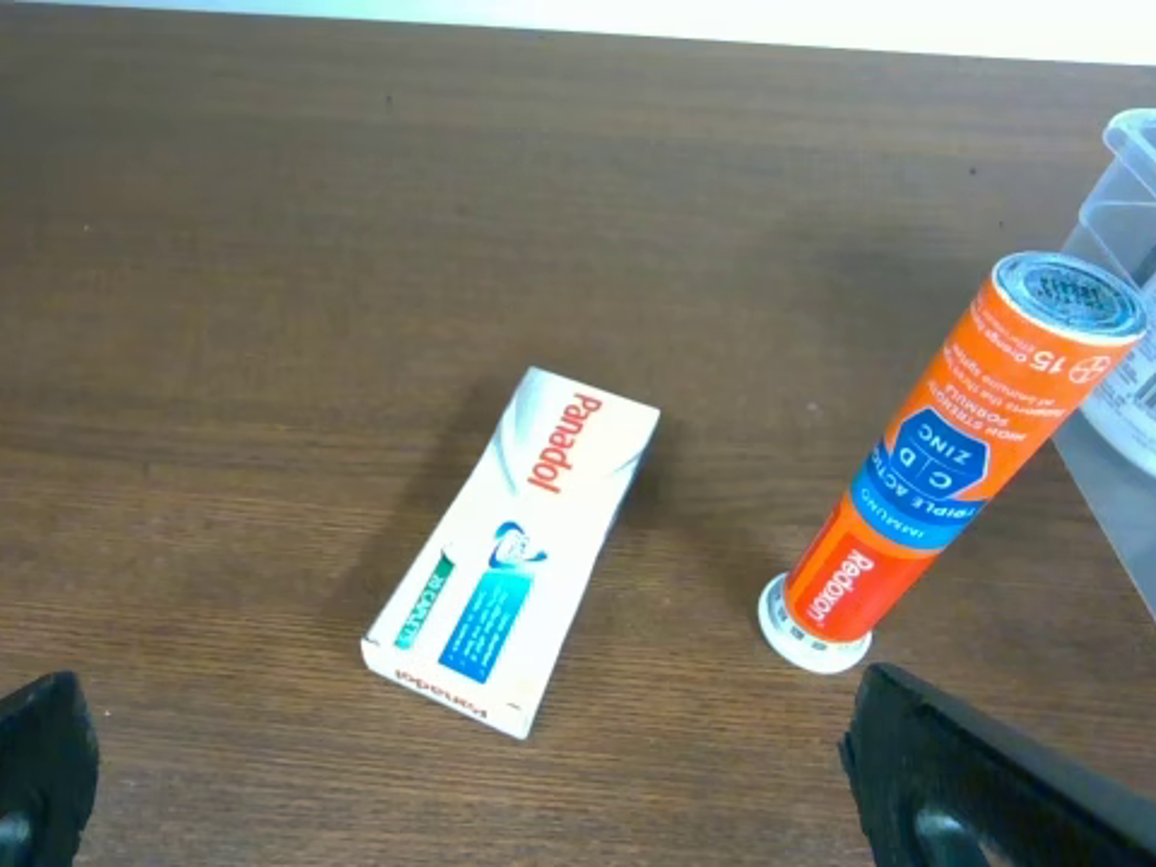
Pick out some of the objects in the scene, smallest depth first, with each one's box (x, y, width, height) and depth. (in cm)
- orange tube: [763, 253, 381, 400], 14.3 cm
- white Panadol box: [361, 368, 299, 371], 21.7 cm

